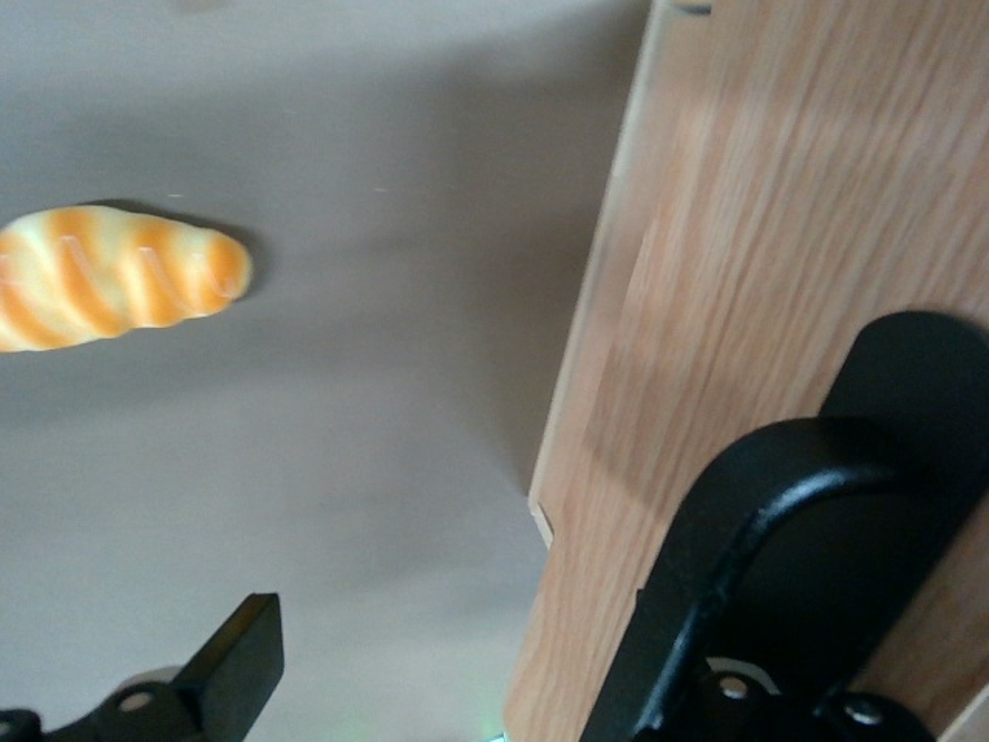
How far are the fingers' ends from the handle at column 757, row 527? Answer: About 0.094 m
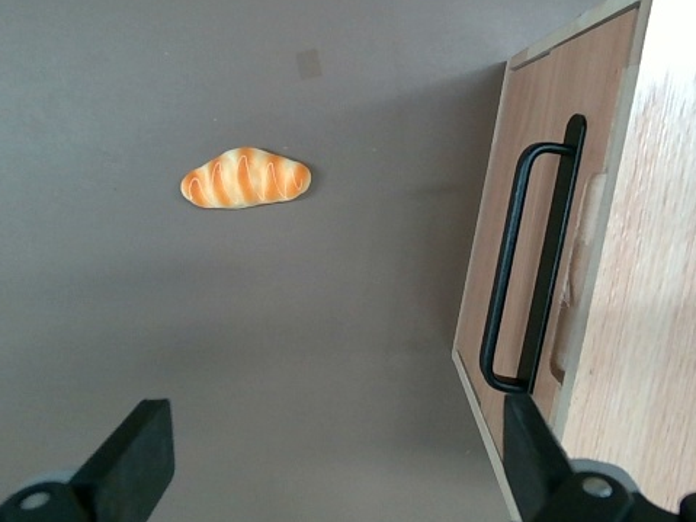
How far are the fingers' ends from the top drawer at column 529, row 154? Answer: About 0.239 m
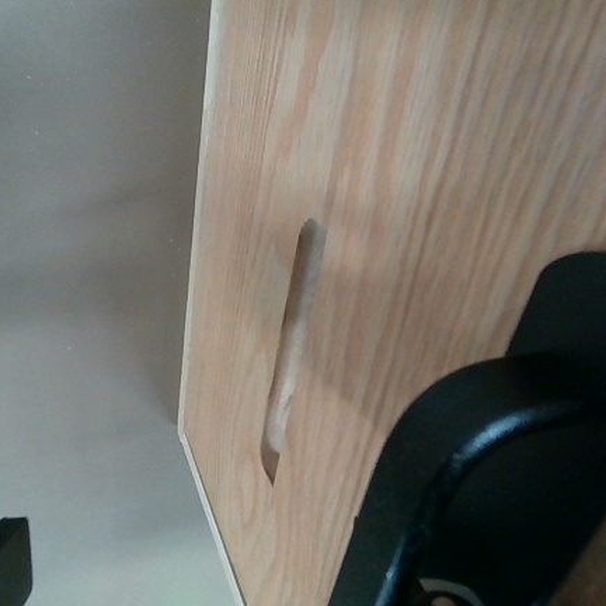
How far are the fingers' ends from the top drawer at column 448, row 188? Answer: About 0.112 m
